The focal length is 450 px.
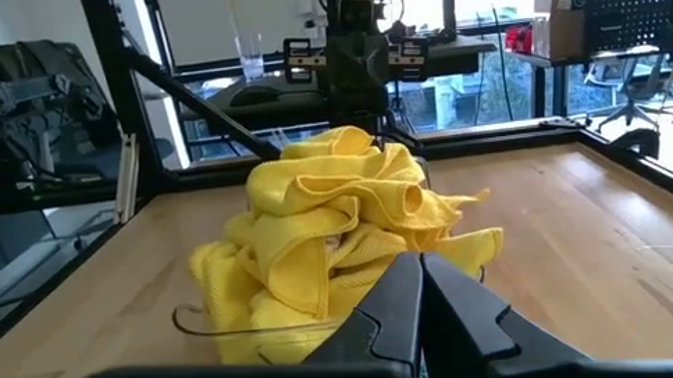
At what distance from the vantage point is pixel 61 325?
45.3 centimetres

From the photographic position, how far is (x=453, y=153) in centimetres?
76.4

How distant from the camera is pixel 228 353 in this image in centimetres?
23.4

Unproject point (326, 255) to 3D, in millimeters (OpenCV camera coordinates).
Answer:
(-5, 39, 271)

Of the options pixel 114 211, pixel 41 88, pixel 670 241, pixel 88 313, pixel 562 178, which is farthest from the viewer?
pixel 41 88

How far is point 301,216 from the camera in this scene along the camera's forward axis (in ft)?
0.92

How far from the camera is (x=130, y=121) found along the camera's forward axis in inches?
29.67

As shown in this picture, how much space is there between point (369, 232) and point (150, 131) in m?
0.59

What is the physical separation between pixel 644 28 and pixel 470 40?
1.59 m

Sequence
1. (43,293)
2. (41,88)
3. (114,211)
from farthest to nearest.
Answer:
1. (41,88)
2. (114,211)
3. (43,293)

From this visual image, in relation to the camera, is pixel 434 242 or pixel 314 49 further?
pixel 314 49

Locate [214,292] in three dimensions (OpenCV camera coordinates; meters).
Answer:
(-0.070, 0.061, 0.270)

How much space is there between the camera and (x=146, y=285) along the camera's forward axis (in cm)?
50.0

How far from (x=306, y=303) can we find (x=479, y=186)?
431mm

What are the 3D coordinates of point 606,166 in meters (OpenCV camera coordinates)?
(0.395, -0.034, 0.620)

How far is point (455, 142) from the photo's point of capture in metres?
0.79

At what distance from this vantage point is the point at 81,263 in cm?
58.2

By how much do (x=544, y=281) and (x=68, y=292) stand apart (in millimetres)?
494

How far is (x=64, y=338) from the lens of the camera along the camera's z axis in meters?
0.43

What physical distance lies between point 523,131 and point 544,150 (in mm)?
77

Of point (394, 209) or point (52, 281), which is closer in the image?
point (394, 209)

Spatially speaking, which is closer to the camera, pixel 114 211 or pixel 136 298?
pixel 136 298
